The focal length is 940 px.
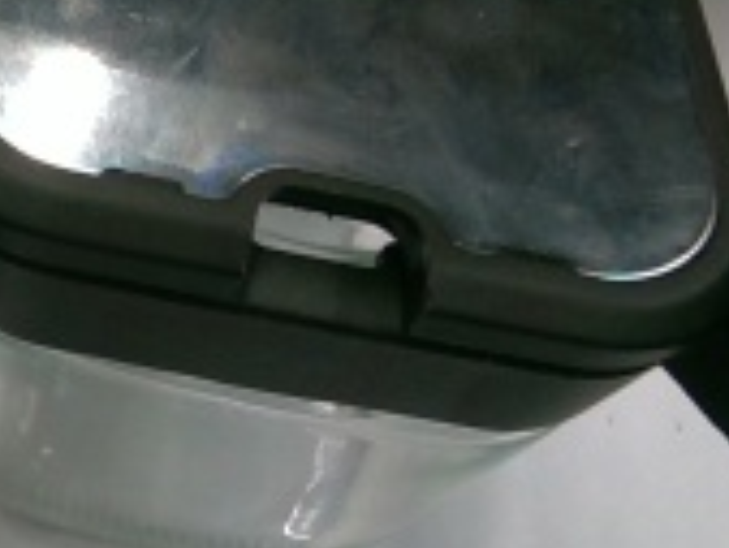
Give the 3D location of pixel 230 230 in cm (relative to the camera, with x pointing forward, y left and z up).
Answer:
(6.1, 0.9, 0.3)

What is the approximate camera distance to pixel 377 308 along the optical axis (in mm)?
67

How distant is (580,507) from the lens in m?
0.168

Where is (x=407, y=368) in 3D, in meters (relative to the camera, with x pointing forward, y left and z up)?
(0.070, -0.003, -0.007)

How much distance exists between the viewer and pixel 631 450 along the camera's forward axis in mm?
177

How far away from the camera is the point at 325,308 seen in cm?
6.6

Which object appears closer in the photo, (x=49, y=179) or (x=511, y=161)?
(x=49, y=179)

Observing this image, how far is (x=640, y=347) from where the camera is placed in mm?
71

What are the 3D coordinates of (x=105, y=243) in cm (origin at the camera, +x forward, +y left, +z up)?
(5.9, 1.7, 0.2)

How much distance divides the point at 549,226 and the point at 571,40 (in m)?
0.016

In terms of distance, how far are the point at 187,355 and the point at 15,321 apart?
0.51 inches

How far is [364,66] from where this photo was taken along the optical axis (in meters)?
0.071

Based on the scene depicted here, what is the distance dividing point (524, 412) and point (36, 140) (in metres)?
0.048

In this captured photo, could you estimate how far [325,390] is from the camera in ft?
0.236

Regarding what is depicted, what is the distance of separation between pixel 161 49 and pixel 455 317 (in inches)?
1.10

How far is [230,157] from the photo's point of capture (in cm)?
6.3

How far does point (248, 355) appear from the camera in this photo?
6.9 cm
